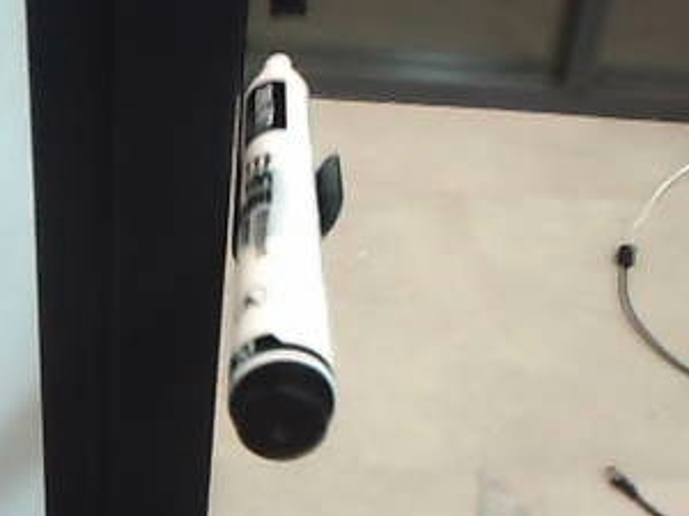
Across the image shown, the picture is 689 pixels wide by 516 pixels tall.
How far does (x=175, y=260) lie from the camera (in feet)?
0.62

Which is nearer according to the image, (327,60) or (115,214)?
(115,214)

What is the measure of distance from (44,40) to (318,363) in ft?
0.24

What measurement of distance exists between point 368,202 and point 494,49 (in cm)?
48.8

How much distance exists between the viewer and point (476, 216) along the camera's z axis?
169.9cm

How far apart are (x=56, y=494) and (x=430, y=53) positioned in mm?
1791

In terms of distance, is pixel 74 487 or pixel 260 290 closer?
pixel 260 290

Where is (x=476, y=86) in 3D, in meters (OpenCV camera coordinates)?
(0.253, -0.328, 1.972)

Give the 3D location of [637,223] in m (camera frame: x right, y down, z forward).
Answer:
(0.488, -0.058, 1.753)

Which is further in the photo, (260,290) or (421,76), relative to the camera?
(421,76)

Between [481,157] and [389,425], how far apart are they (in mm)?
703

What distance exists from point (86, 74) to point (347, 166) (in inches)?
62.94

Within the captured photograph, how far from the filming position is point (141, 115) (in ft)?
0.56

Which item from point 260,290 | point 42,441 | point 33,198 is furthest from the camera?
point 42,441

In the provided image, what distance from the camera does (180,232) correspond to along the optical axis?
186 millimetres

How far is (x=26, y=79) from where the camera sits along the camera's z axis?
7.10 inches

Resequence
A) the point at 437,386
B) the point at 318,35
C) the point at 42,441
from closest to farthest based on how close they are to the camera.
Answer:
1. the point at 42,441
2. the point at 437,386
3. the point at 318,35

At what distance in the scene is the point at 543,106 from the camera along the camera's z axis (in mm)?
2014

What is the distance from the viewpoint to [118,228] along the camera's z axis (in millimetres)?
184

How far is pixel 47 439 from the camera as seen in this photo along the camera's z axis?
229 millimetres

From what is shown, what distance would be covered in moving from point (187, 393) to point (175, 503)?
0.105 feet

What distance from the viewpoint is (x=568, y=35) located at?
1951 millimetres

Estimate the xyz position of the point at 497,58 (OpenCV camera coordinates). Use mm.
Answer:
(294, -383, 1979)
